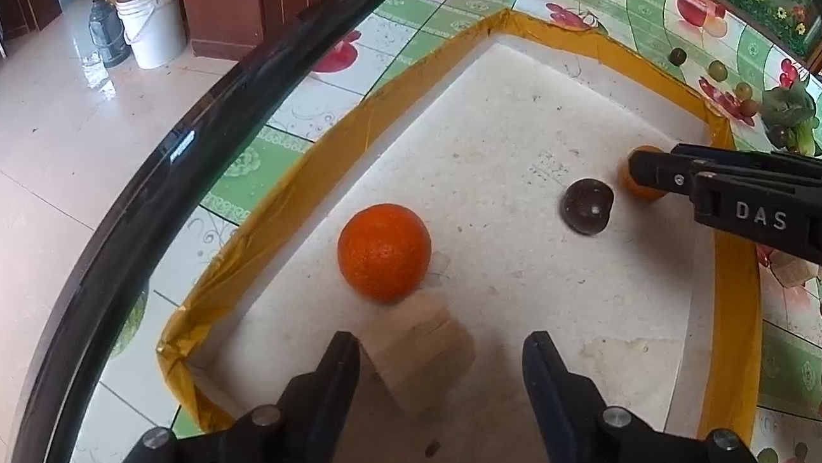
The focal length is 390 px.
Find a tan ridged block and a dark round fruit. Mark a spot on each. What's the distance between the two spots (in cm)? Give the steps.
Tan ridged block: pixel (419, 347), depth ≈ 10.9 cm
Dark round fruit: pixel (586, 206), depth ≈ 17.4 cm
Difference across the image ≈ 8.8 cm
Depth difference = 17.4 - 10.9 = 6.5 cm
Distance = √(difference across the image² + depth difference²) = √(8.8² + 6.5²) = 10.9 cm
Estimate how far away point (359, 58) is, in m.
0.23
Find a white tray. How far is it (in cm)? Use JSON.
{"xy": [725, 310], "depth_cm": 14.4}
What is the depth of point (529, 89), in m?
0.24
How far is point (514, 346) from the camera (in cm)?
15.1
